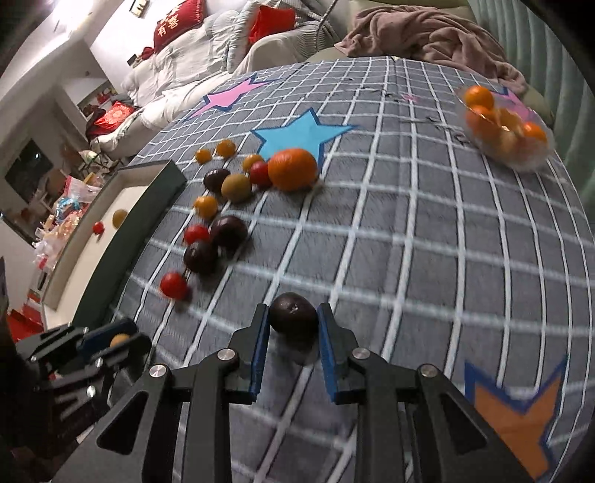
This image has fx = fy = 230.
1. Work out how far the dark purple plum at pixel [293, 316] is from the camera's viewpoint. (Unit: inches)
4.5 in.
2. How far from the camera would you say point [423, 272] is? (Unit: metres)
0.123 m.
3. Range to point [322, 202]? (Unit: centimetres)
17.1 cm.
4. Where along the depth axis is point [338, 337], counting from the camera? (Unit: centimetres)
8.9 cm.
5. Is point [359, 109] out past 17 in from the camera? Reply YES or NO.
NO.
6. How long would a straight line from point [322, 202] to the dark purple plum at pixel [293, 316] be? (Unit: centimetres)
9.4 cm.
